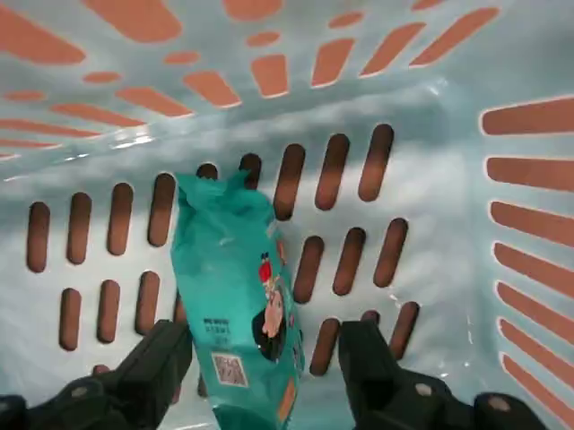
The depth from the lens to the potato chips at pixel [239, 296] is 5.2 inches.
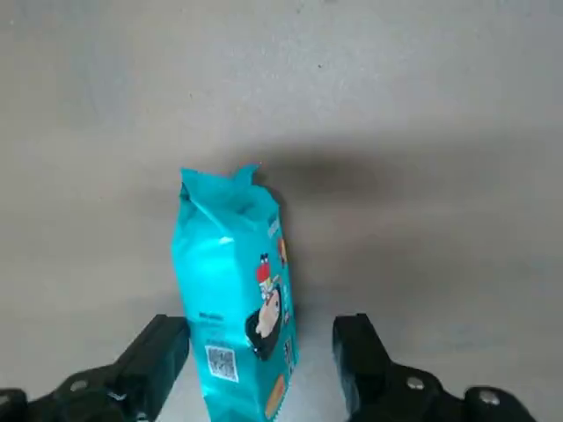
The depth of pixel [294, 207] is 6.7 inches.
